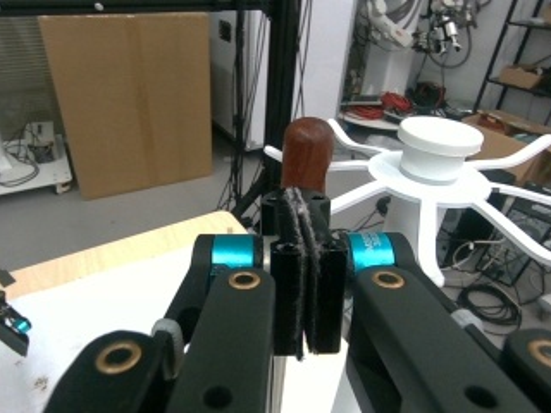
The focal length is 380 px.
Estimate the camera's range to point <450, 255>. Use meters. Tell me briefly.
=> The distance from the camera to point <450, 255> is 1.643 meters.
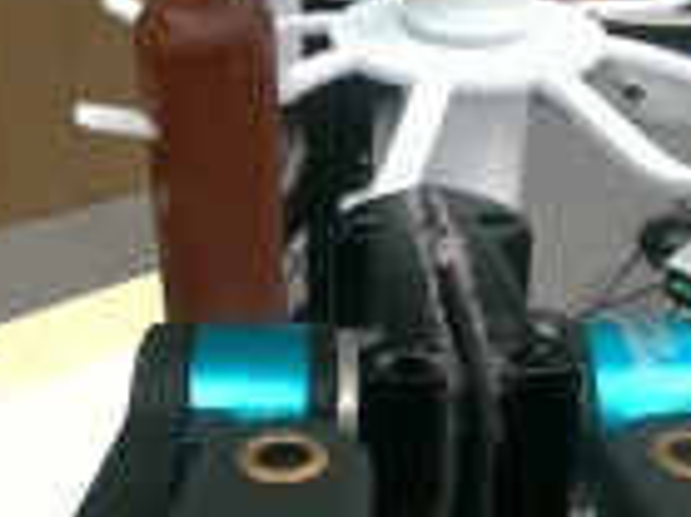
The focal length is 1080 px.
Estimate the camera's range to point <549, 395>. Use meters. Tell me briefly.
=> The distance from the camera to point <549, 395> is 0.077 meters.
